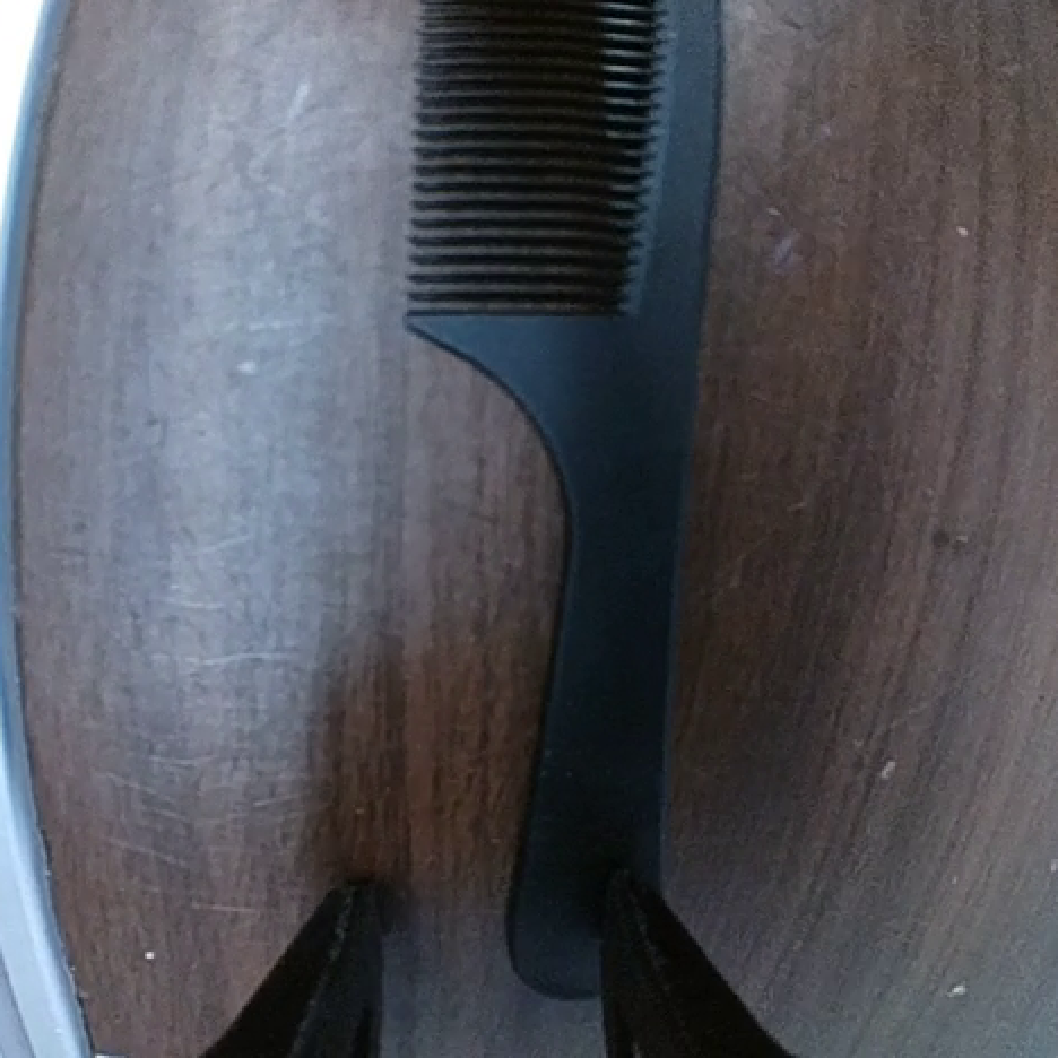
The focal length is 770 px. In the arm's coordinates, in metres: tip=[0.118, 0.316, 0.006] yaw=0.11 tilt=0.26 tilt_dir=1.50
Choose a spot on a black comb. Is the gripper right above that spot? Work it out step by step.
Black comb: at (570, 84)
Where the gripper would land: (490, 912)
Offset right in the image ≈ 0.011 m
Offset up in the image ≈ 0.102 m
Image right, in the arm's axes = (cos(yaw), sin(yaw)) = (cos(0.11), sin(0.11)) = (0.994, 0.110)
Image up, in the arm's axes = (-sin(yaw), cos(yaw)) = (-0.110, 0.994)
Move = offset right × image right + offset up × image up = 0.011 × (0.994, 0.110) + 0.102 × (-0.110, 0.994) = (0.000, 0.103) m
New position = tip + move = (0.118, 0.316) + (0.000, 0.103) = (0.118, 0.419) m
Length of the move = √(0.000² + 0.103²) = 0.103 m
Lined up (within 0.02 m)? 0.103 ≥ 0.02, so no
